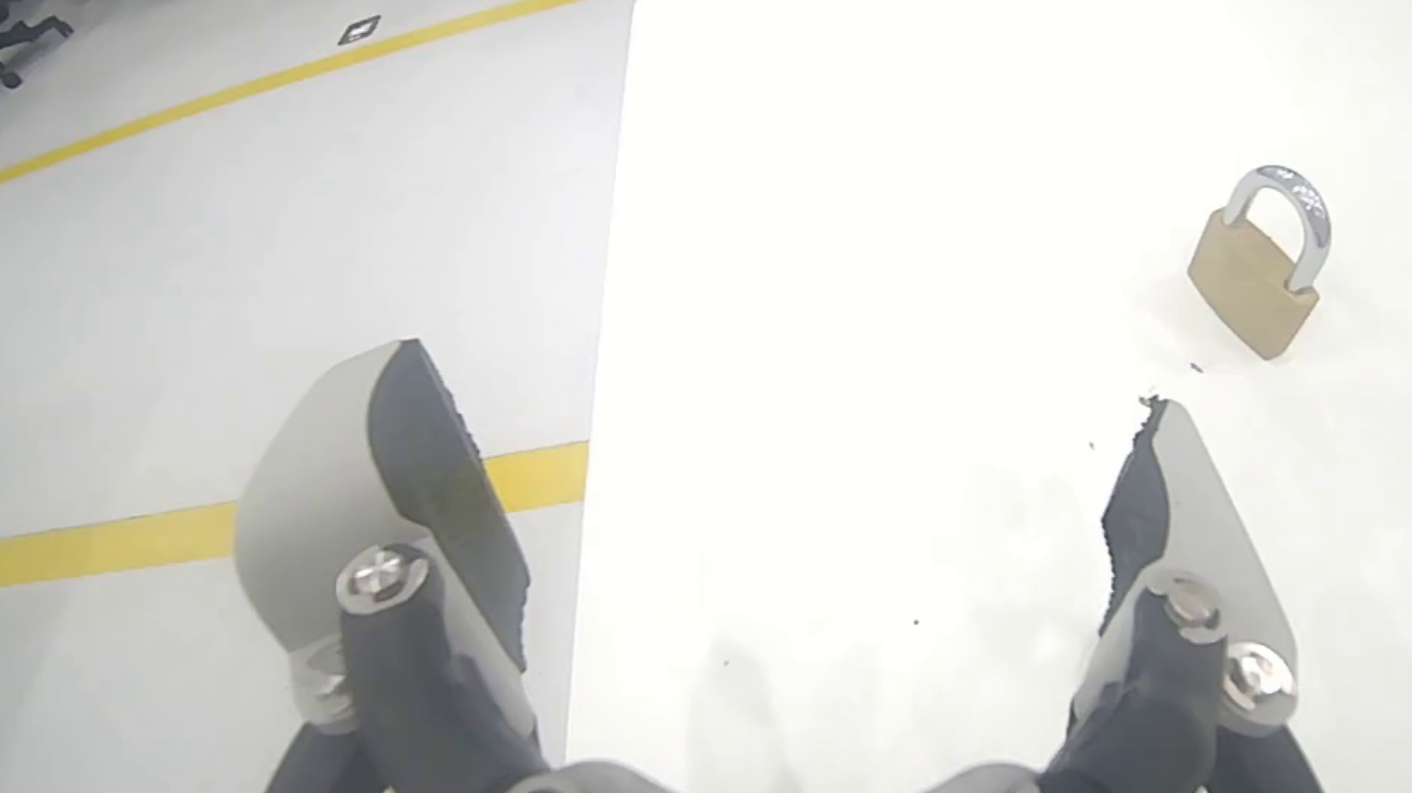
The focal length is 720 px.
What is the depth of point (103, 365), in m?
1.518
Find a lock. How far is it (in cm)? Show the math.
Pixel: (1260, 278)
Edge pixels: (1208, 218), (1317, 290)
Span in pixels = sqrt((1317 - 1208)^2 + (290 - 218)^2) = 131 px
Real span: about 4.3 cm
Distance from the camera = focal length * real span / span in pixels = 720 * 4.3 / 131 = 23.6 cm
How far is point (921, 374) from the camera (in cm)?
27.3
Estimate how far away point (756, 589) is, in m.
0.242
